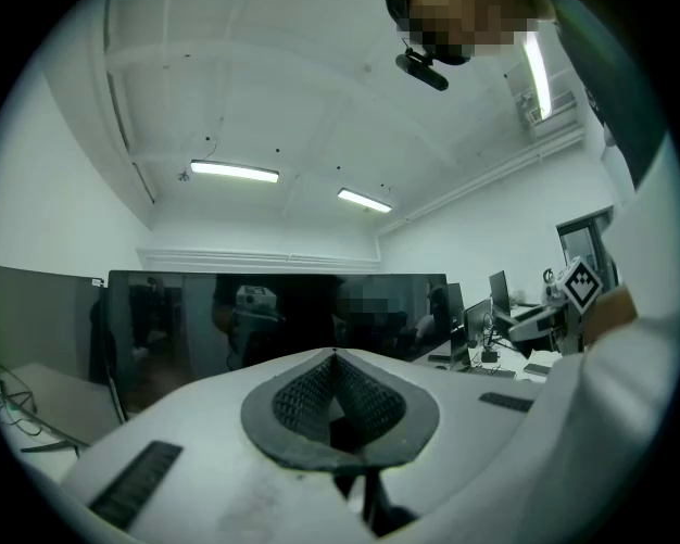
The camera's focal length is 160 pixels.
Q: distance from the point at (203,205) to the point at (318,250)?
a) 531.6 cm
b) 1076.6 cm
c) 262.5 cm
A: c
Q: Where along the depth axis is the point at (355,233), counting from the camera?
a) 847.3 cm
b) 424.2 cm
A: b
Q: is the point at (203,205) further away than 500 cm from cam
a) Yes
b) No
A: b
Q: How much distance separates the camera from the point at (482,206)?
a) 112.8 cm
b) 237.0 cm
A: b
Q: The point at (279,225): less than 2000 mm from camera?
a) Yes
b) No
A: b
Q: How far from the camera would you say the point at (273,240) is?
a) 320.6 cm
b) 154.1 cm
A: a
